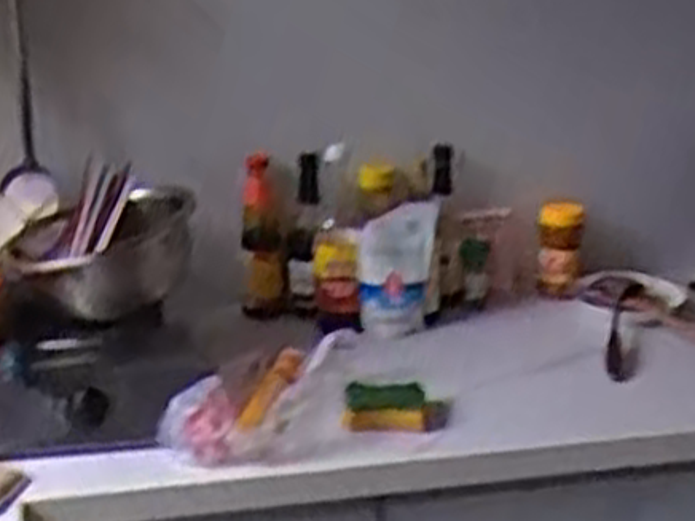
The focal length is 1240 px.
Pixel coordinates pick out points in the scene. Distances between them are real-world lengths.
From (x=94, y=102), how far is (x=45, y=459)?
2.054 ft

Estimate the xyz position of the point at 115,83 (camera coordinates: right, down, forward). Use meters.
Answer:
(-0.346, -0.264, 1.853)

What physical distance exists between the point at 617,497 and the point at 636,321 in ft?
1.152

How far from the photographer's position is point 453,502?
1.592 meters

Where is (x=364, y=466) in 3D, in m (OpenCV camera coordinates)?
(0.021, 0.251, 1.513)

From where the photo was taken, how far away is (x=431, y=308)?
1.915 metres

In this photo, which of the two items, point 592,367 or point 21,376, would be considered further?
point 592,367

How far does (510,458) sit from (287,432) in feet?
0.928

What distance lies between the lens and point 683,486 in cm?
166.5

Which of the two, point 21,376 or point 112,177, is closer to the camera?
point 21,376

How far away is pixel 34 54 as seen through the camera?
180.5cm

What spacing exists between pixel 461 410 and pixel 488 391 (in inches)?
2.24

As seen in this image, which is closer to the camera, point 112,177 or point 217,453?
point 217,453

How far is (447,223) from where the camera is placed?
6.285ft

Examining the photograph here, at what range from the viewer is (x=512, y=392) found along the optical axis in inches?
68.01

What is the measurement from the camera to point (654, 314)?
6.257 feet

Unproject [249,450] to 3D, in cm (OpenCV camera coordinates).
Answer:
(-11.7, 22.7, 148.4)

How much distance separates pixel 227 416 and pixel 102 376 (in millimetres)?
170

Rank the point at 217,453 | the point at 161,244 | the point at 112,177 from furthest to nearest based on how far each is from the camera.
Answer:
1. the point at 112,177
2. the point at 161,244
3. the point at 217,453

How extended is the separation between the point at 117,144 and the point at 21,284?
358 mm

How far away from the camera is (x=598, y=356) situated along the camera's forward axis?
1.805 meters

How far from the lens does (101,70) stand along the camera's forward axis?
1832 mm

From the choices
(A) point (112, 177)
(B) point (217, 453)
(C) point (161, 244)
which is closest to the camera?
(B) point (217, 453)
